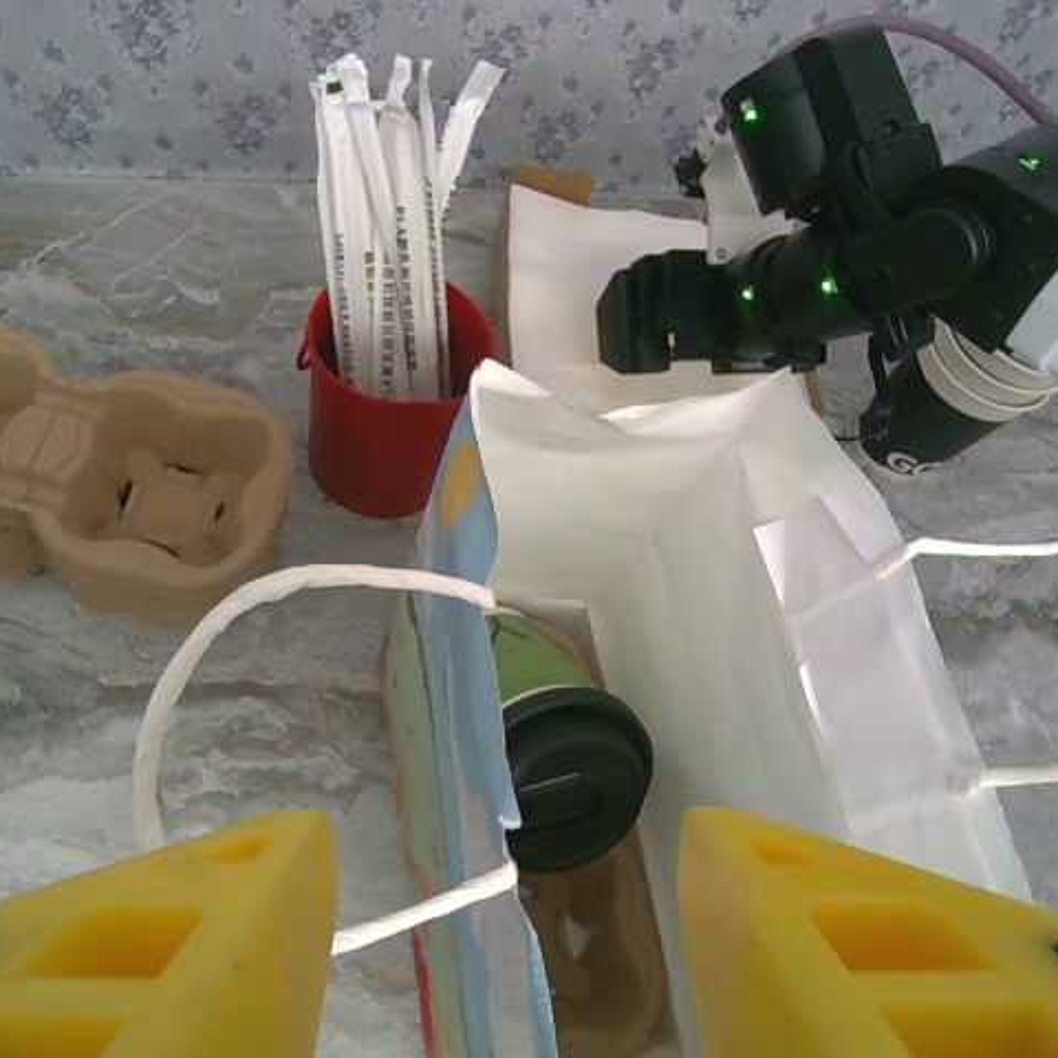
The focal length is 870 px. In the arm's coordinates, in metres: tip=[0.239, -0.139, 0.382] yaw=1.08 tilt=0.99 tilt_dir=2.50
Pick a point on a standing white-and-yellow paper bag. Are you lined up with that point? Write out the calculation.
Standing white-and-yellow paper bag: pixel (816, 640)
Spot straight below the gripper: (338, 989)
Offset right in the picture ≈ 0.134 m
Offset up in the picture ≈ 0.093 m
Picture right, in the arm's axes = (cos(yaw), sin(yaw)) = (cos(1.08), sin(1.08)) = (0.471, 0.882)
Picture up, in the arm's axes = (-sin(yaw), cos(yaw)) = (-0.882, 0.471)
Move = offset right × picture right + offset up × picture up = 0.134 × (0.471, 0.882) + 0.093 × (-0.882, 0.471) = (-0.019, 0.162) m
Target = tip + move = (0.239, -0.139) + (-0.019, 0.162) = (0.220, 0.023) m
Length of the move = √((-0.019)² + 0.162²) = 0.163 m
Lined up (within 0.02 m)? 0.163 ≥ 0.02, so no
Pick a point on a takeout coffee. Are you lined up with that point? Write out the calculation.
Takeout coffee: pixel (569, 761)
Spot straight below the gripper: (338, 989)
Offset right in the picture ≈ 0.078 m
Offset up in the picture ≈ 0.077 m
Picture right, in the arm's axes = (cos(yaw), sin(yaw)) = (cos(1.08), sin(1.08)) = (0.471, 0.882)
Picture up, in the arm's axes = (-sin(yaw), cos(yaw)) = (-0.882, 0.471)
Move = offset right × picture right + offset up × picture up = 0.078 × (0.471, 0.882) + 0.077 × (-0.882, 0.471) = (-0.031, 0.105) m
Target = tip + move = (0.239, -0.139) + (-0.031, 0.105) = (0.208, -0.034) m
Length of the move = √((-0.031)² + 0.105²) = 0.109 m
Lined up (within 0.02 m)? 0.109 ≥ 0.02, so no
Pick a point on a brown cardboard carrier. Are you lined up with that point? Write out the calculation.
Brown cardboard carrier: pixel (607, 970)
Spot straight below the gripper: (338, 989)
Offset right in the picture ≈ 0.125 m
Offset up in the picture ≈ 0.008 m
Picture right, in the arm's axes = (cos(yaw), sin(yaw)) = (cos(1.08), sin(1.08)) = (0.471, 0.882)
Picture up, in the arm's axes = (-sin(yaw), cos(yaw)) = (-0.882, 0.471)
Move = offset right × picture right + offset up × picture up = 0.125 × (0.471, 0.882) + 0.008 × (-0.882, 0.471) = (0.052, 0.114) m
Target = tip + move = (0.239, -0.139) + (0.052, 0.114) = (0.291, -0.025) m
Length of the move = √(0.052² + 0.114²) = 0.125 m
Lined up (within 0.02 m)? 0.125 ≥ 0.02, so no
